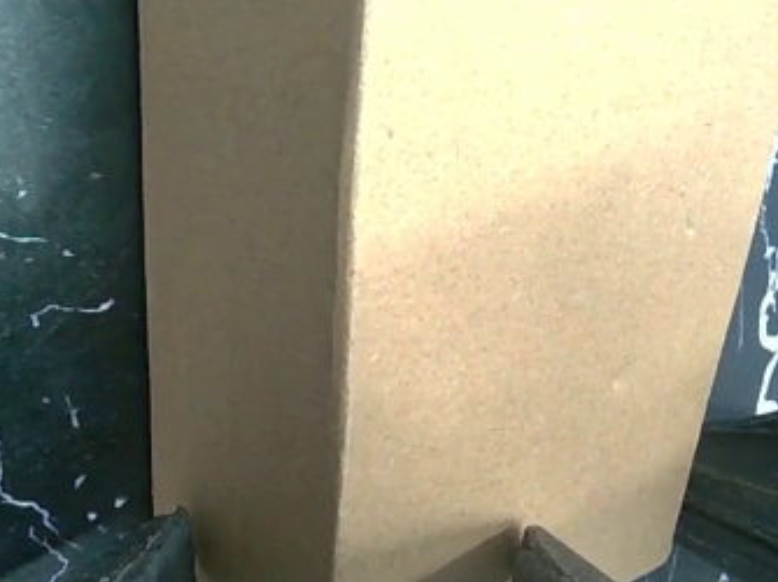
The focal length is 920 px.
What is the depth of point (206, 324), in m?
0.129
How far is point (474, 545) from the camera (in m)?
0.139
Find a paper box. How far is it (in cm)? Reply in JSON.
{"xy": [464, 103], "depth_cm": 10.4}
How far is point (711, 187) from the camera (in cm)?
14.3
